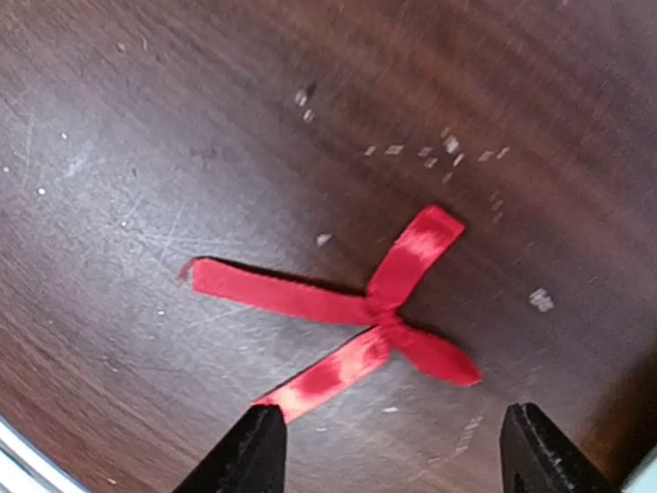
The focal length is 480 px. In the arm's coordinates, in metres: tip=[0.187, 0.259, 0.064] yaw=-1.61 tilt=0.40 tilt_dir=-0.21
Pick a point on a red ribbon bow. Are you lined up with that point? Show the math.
Red ribbon bow: at (432, 231)
Where the gripper would land: (380, 342)
Error right in the picture ≈ 0.018 m
Error up in the picture ≈ 0.037 m
Picture right, in the arm's axes = (cos(yaw), sin(yaw)) = (cos(-1.61), sin(-1.61)) = (-0.039, -0.999)
Picture up, in the arm's axes = (-sin(yaw), cos(yaw)) = (0.999, -0.039)
Move = error right * picture right + error up * picture up = 0.018 * (-0.039, -0.999) + 0.037 * (0.999, -0.039) = (0.036, -0.019) m
Goal = tip + move = (0.187, 0.259) + (0.036, -0.019) = (0.223, 0.240) m
Length of the move = sqrt(0.036^2 + (-0.019)^2) = 0.041 m
Lined up (within 0.02 m)? 0.041 >= 0.02, so no
